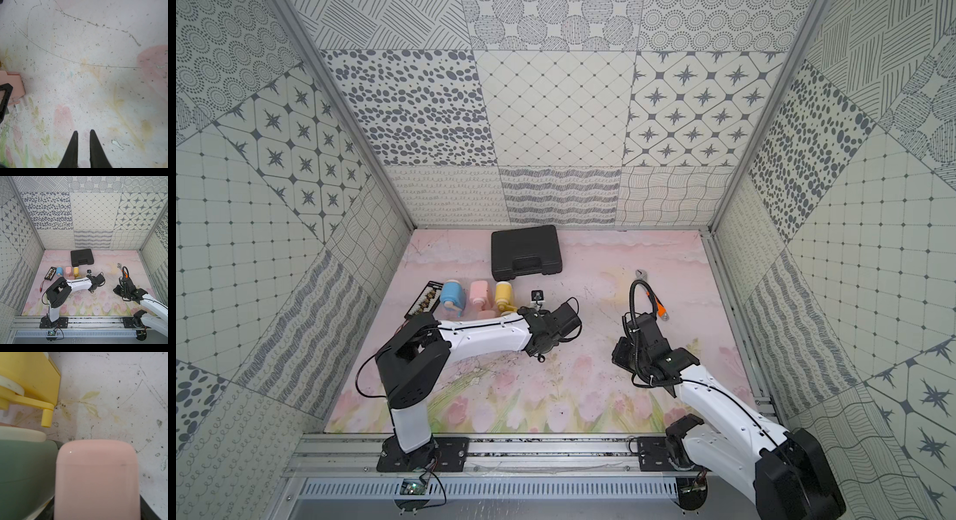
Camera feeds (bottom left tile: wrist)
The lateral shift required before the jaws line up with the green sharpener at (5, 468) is 62 millimetres left.
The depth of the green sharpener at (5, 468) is 63 millimetres.
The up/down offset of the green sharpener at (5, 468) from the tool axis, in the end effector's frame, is 40 millimetres up.
